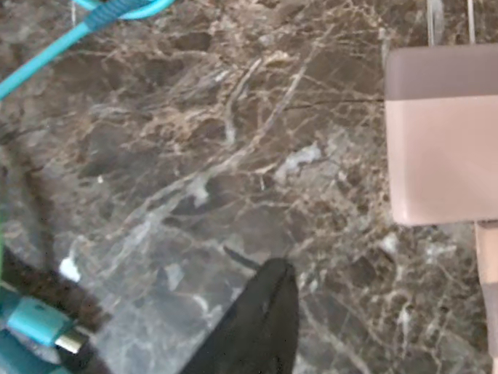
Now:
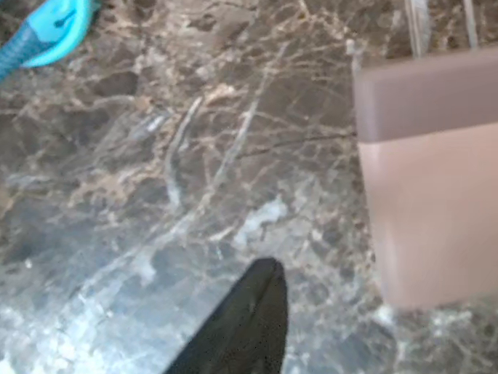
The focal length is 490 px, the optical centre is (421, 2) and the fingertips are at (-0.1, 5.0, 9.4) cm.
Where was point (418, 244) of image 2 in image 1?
[421, 182]
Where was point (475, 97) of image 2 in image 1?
[472, 78]
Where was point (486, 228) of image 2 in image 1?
[472, 177]
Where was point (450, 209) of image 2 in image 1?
[447, 159]
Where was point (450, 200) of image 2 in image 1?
[447, 151]
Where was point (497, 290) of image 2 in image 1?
[474, 221]
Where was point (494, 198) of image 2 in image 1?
[479, 154]
